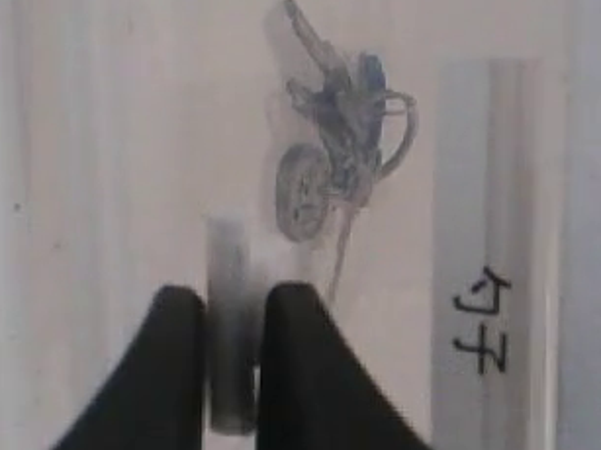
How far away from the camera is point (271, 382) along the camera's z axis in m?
0.095

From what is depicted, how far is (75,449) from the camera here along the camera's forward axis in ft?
0.269

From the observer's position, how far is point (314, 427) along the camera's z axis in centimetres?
8.8

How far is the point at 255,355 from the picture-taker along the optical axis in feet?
0.328

